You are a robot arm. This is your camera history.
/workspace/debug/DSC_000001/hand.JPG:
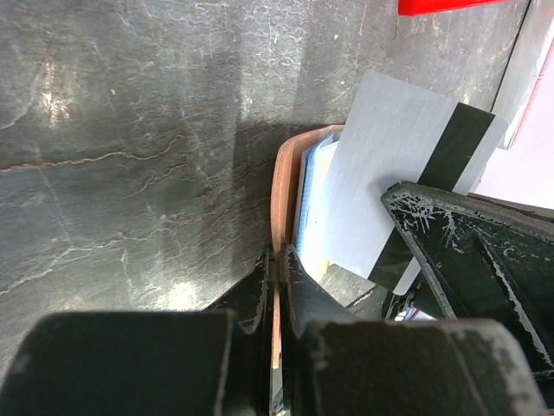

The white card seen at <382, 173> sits 13.7 centimeters from the camera.
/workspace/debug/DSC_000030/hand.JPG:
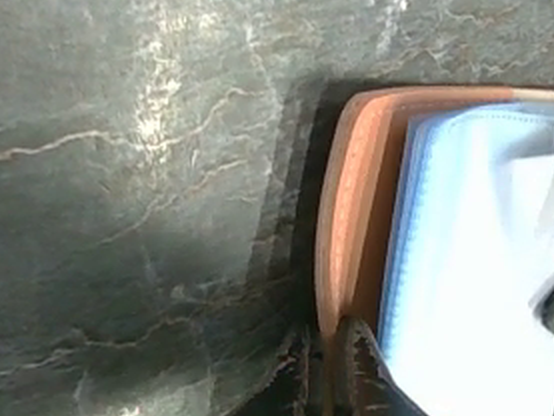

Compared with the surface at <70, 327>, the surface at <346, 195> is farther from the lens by 2.3 centimeters.
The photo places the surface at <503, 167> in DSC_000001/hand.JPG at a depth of 64.6 centimeters.
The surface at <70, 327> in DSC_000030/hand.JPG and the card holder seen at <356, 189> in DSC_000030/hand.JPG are 5.5 centimeters apart.
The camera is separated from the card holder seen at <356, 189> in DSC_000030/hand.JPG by 13.9 centimeters.
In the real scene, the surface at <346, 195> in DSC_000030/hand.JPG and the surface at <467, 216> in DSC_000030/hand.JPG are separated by 3.4 centimeters, point to point.
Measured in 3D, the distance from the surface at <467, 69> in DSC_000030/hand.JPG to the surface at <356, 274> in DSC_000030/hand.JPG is 4.6 centimeters.
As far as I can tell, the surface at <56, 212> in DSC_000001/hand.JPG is 10.3 centimeters from the camera.
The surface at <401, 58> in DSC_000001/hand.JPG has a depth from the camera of 23.2 centimeters.
